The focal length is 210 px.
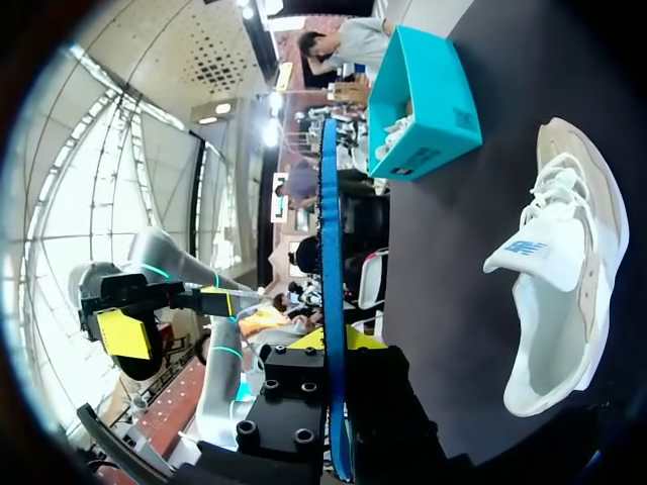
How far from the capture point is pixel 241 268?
6964mm

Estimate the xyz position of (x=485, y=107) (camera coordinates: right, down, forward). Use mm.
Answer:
(263, -250, 245)

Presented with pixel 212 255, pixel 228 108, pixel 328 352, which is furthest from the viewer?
pixel 212 255

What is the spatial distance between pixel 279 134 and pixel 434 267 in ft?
21.098

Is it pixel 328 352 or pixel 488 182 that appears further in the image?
pixel 488 182

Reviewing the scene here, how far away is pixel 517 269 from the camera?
85mm

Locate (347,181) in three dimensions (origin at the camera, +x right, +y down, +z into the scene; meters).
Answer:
(0.124, -0.866, 2.650)

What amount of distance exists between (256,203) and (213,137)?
8.890 ft

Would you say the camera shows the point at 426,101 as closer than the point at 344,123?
Yes

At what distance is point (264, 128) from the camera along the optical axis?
5.399 metres

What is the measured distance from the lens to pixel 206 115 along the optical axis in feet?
15.786

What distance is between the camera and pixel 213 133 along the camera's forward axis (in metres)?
5.206

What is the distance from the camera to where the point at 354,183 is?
8.631ft

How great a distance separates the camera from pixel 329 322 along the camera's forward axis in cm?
7.8

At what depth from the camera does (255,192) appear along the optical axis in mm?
6287

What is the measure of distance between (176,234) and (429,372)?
659.6 cm

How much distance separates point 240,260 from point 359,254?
253.27 inches
